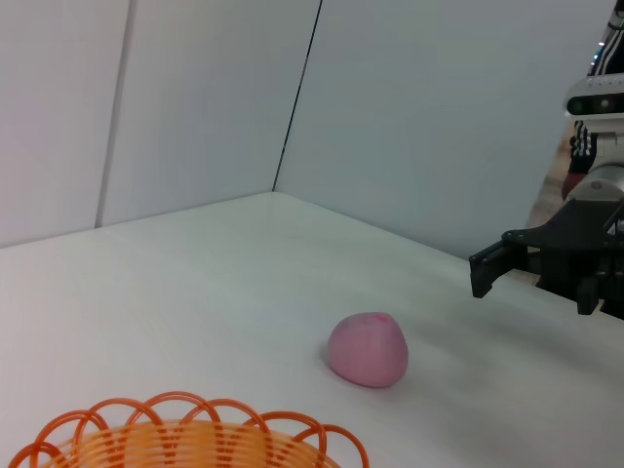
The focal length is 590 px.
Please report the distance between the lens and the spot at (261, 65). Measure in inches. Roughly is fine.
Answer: Around 31 in.
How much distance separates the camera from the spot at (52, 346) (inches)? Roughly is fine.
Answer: About 16 in from the camera.
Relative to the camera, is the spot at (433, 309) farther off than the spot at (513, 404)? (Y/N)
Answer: Y
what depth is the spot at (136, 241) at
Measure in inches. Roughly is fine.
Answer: The camera is 24 in from the spot at (136, 241).
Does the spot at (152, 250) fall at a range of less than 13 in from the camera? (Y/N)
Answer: N
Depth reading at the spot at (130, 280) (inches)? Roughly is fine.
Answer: Roughly 21 in from the viewpoint.
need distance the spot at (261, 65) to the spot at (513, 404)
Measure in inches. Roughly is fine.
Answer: Roughly 21 in.
